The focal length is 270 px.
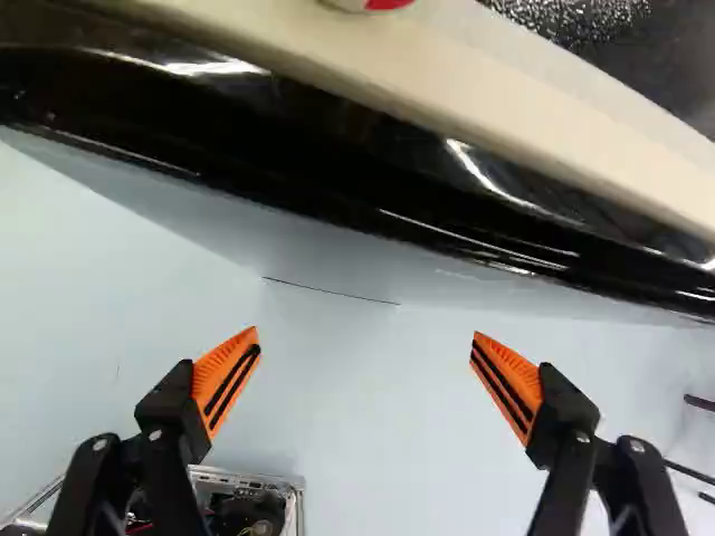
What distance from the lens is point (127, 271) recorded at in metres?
0.735

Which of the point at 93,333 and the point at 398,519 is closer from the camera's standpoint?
the point at 93,333

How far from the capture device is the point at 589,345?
1130 mm

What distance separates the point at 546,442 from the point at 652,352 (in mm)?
1703

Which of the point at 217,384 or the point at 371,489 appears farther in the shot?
the point at 371,489

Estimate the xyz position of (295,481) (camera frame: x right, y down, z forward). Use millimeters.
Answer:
(-210, 576, 754)

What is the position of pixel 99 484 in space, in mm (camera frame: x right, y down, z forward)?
(-92, 70, 87)

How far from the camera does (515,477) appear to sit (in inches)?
39.33

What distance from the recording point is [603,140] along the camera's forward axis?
0.387 ft

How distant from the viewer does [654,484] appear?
86mm

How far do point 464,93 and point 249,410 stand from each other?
0.911 metres

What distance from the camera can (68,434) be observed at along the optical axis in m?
0.664

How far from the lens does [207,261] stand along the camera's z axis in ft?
2.591

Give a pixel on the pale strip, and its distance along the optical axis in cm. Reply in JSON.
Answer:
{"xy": [535, 94], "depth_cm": 11.1}

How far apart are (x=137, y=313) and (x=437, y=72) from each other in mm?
936

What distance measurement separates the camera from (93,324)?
27.68 inches

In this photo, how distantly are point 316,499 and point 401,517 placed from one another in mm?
299

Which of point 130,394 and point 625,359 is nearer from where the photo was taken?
point 130,394
